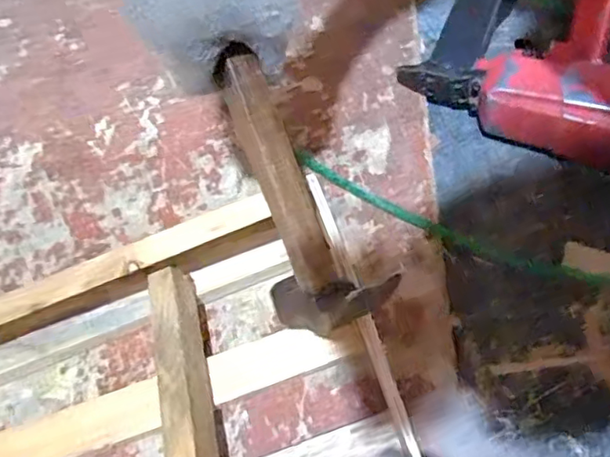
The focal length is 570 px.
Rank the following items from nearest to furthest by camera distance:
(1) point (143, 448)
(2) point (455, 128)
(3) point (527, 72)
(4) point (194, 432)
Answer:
(4) point (194, 432) < (1) point (143, 448) < (3) point (527, 72) < (2) point (455, 128)

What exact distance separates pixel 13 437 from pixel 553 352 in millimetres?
384

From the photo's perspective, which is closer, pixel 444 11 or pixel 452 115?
pixel 452 115

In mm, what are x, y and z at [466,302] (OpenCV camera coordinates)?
(129, 58, 440)

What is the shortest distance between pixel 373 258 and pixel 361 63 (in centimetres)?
21.8

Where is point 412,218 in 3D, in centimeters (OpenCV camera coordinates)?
(9.1, -0.9, 47.3)

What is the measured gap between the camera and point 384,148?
513 millimetres

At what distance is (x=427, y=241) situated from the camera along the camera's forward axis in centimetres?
46.1

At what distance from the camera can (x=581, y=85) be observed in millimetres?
450

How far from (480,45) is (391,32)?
95 millimetres

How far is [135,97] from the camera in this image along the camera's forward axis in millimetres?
599

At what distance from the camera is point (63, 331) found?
1.508 ft

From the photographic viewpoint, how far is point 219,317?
0.464 m

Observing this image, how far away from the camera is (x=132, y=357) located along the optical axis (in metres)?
0.461

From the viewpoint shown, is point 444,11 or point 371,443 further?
point 444,11

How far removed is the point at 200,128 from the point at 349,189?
16.2cm

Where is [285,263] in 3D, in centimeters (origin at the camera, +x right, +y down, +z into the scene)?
(-1.2, 2.7, 45.5)

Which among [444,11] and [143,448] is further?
[444,11]

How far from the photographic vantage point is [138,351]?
0.463 m

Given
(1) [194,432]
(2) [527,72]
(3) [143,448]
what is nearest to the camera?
(1) [194,432]

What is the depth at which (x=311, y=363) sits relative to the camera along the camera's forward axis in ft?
1.363

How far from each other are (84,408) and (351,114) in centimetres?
32.3

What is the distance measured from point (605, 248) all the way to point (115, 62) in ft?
1.692
